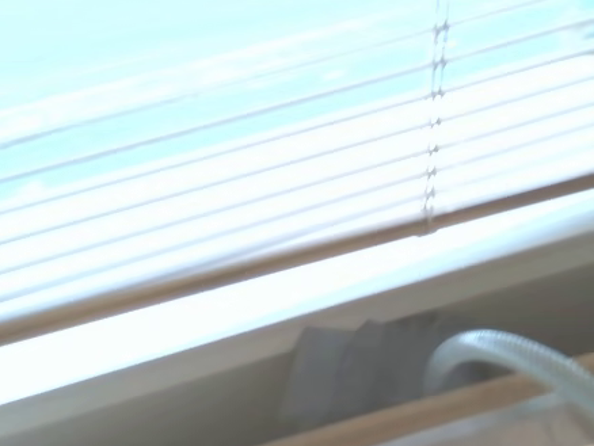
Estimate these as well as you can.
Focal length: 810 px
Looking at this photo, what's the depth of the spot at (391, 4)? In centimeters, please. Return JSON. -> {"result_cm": 49.7}
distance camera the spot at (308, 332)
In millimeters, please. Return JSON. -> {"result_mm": 668}
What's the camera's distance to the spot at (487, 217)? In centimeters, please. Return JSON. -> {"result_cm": 65.5}
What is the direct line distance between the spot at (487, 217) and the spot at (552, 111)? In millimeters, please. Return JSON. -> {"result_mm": 108}
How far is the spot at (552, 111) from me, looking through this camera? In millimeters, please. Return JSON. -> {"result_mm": 587}
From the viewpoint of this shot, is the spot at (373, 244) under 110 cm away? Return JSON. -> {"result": true}
